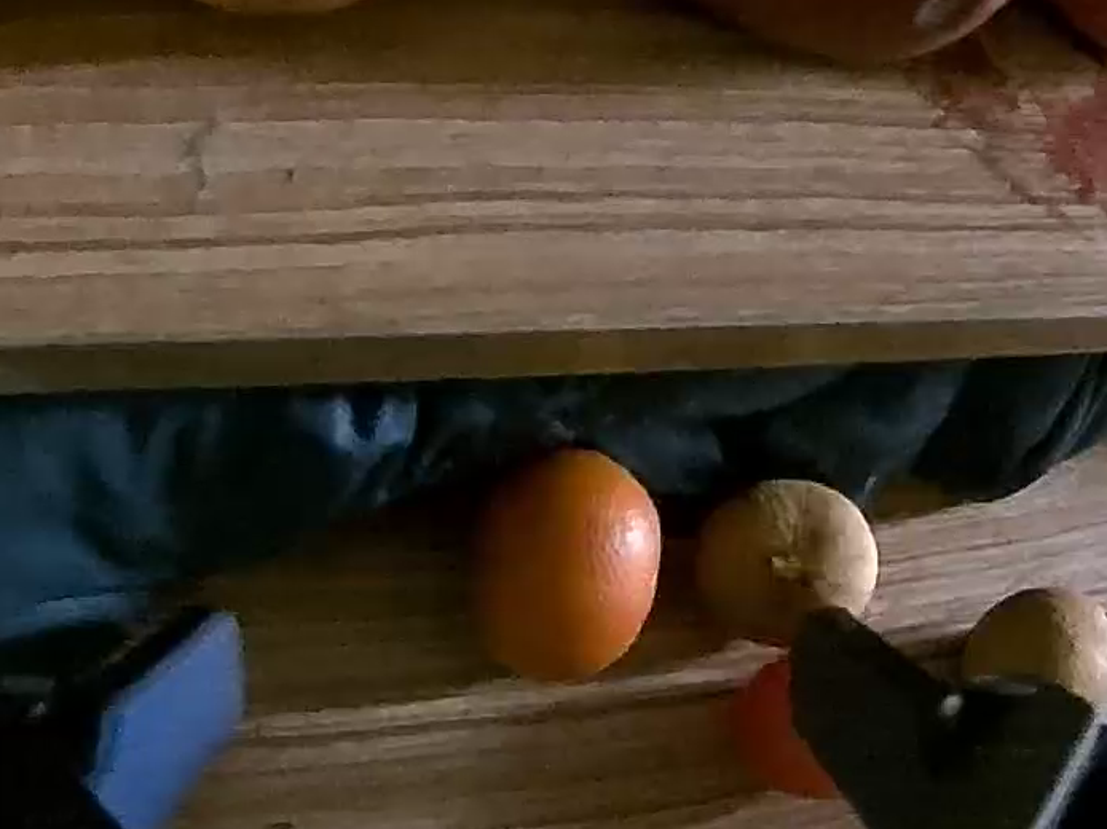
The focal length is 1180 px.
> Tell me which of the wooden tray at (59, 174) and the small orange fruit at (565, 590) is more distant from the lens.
The small orange fruit
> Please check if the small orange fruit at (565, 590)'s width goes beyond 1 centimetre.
Yes
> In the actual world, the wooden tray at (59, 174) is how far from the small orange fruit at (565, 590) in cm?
8.7 centimetres
